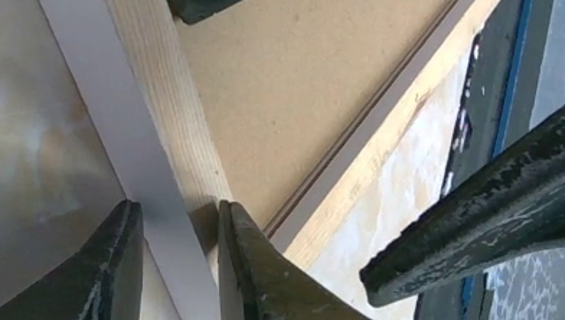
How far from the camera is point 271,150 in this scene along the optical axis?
0.601 feet

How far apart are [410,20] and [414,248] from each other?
0.166 meters

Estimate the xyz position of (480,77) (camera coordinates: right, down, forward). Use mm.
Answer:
(108, -47, 368)

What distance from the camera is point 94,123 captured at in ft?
0.450

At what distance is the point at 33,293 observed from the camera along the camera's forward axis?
0.088 m

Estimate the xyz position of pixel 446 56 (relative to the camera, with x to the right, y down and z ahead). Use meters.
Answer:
(0.064, -0.042, 0.264)

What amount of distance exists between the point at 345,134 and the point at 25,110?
12.0 cm

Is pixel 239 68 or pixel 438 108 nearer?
pixel 239 68

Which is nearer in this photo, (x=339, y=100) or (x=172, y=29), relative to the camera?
(x=172, y=29)

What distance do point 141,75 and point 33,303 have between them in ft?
0.177

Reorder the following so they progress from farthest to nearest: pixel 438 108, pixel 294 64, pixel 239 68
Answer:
pixel 438 108
pixel 294 64
pixel 239 68

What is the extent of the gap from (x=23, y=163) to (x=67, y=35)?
0.093ft

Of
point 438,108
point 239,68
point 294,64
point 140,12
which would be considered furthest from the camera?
point 438,108

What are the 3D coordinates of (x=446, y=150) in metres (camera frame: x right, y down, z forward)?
(0.082, -0.005, 0.339)

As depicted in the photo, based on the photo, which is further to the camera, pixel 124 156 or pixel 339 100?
pixel 339 100

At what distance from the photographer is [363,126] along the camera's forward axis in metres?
0.223

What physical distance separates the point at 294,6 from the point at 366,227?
118mm

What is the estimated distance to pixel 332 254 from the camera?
247 mm

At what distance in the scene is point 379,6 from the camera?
22.8cm

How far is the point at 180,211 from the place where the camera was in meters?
0.141

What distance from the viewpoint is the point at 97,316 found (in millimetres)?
83

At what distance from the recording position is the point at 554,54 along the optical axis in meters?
0.482

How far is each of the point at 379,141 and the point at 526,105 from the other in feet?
0.810
